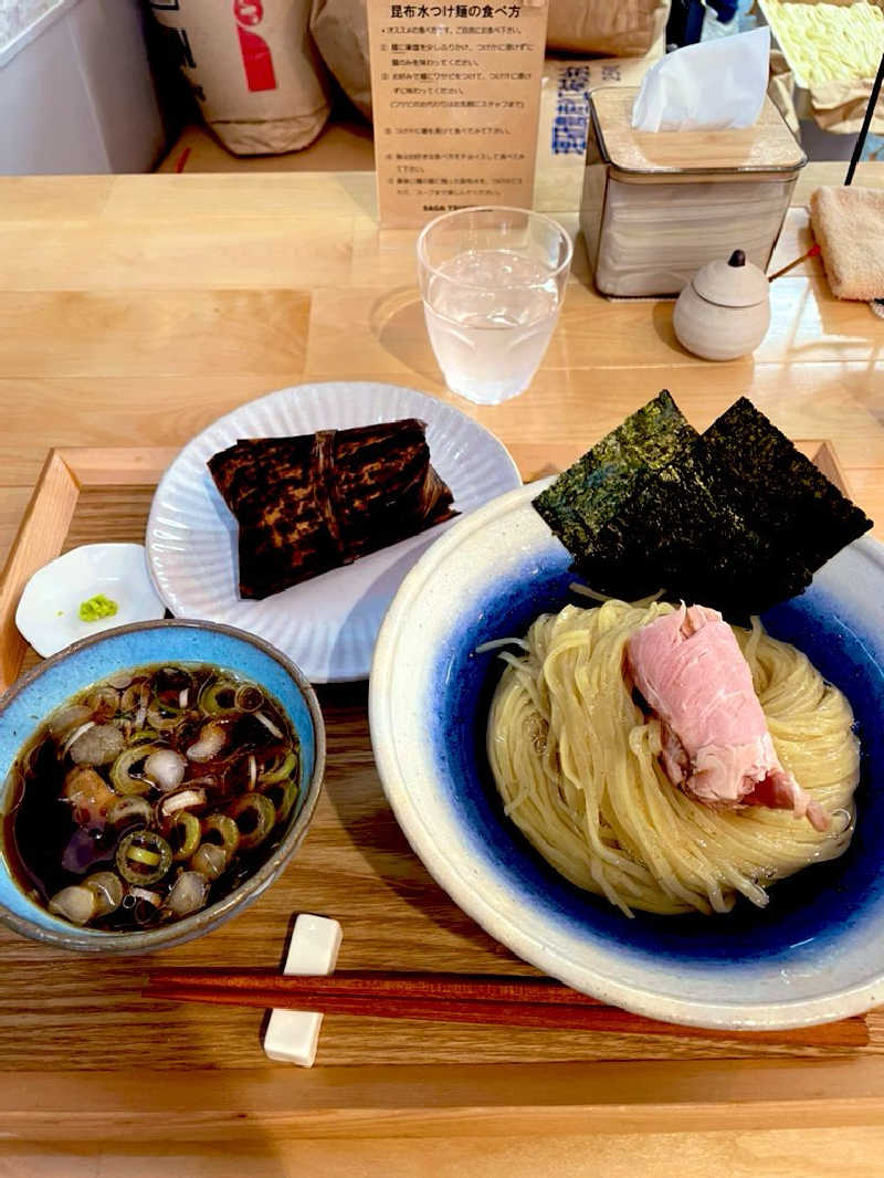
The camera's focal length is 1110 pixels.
> camera to the pink pork slice located at (712, 716) distance pls
I need it in mm. No need to be exact. Digits only.
342
> Give me the depth of the cold ramen noodle located at (672, 755). I need it in mm. No need to be exact. Digits only.
354
> Given the wooden chopstick located at (456, 1005) and the white ceramic plate located at (334, 596), return the one closer to the camera.
wooden chopstick
> Which object lies further away from the lens, the grilled seaweed piece located at (700, 513) or the wooden tissue box located at (679, 195)?
wooden tissue box
